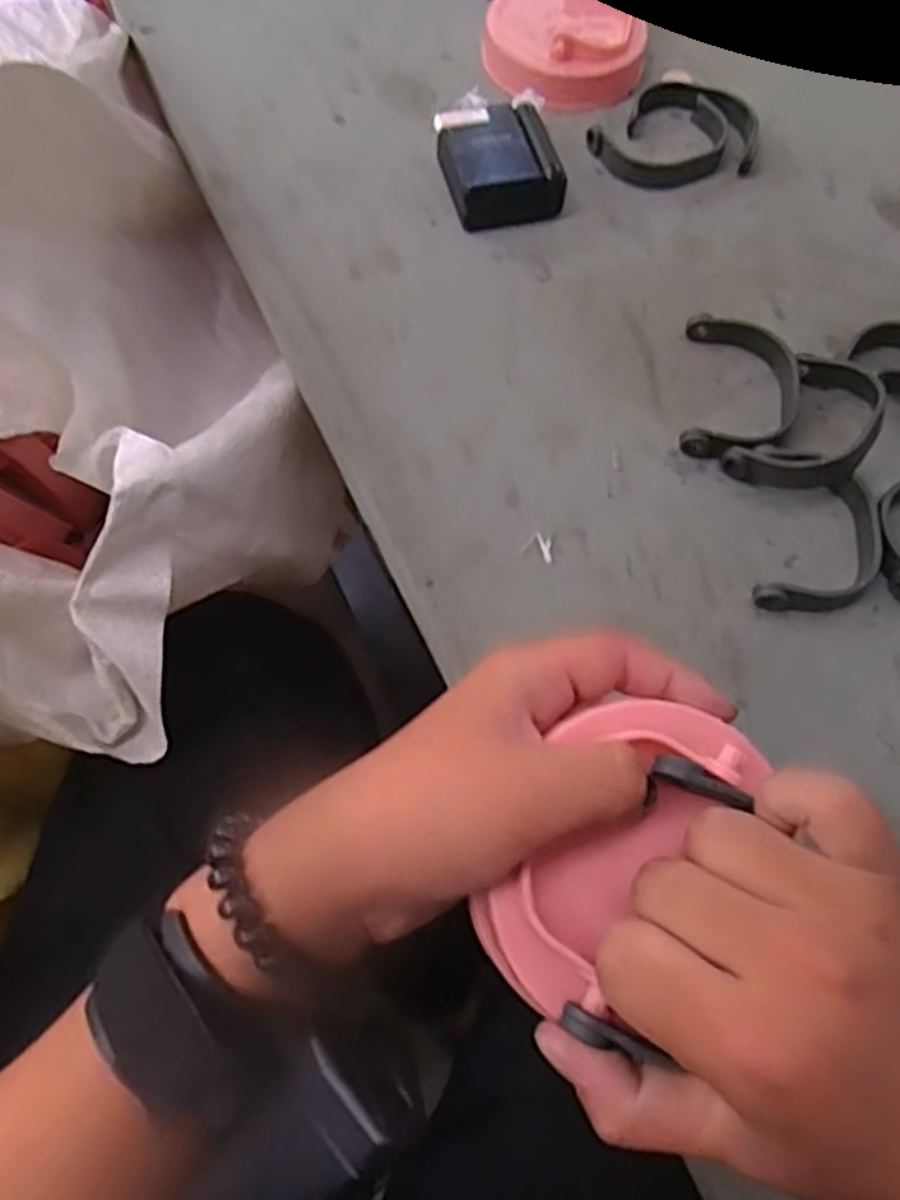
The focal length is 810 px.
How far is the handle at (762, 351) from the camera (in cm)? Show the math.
Edge pixels: (709, 315), (709, 459)
Physical size ≈ 6.7 cm
Size in the image = 459 - 315 = 144 px
Distance = focal length × physical size / size in the image = 810 × 6.7 / 144 = 37.7 cm
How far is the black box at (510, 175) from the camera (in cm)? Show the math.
Edge pixels: (488, 104), (532, 224)
Physical size ≈ 6.7 cm
Size in the image = √((532 - 488)² + (224 - 104)²) = 128 px
Distance = focal length × physical size / size in the image = 810 × 6.7 / 128 = 42.4 cm
